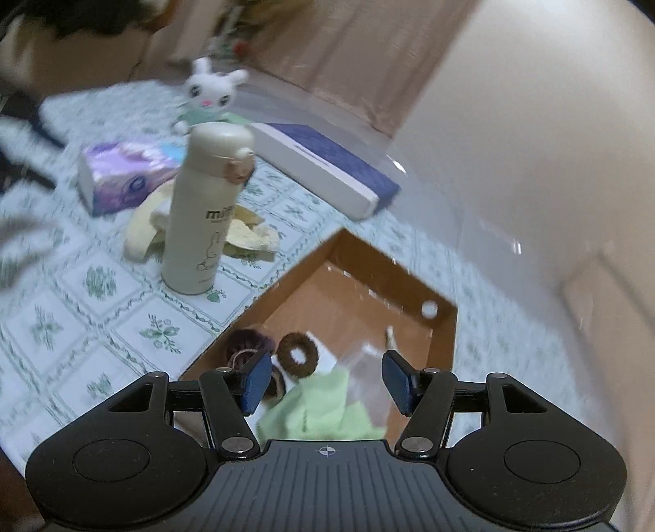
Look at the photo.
<question>Find the depth of the point at (444, 327). [metres]</question>
<answer>0.429</answer>
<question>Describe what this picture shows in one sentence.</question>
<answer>A black gripper is held over an open brown box of hair ties and a green cloth on a patterned tablecloth, with a white bottle, a tissue pack and a small rabbit figure nearby.</answer>
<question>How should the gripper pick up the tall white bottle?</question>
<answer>Grip around its body, keeping it upright.</answer>
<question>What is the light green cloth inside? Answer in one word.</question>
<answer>Box</answer>
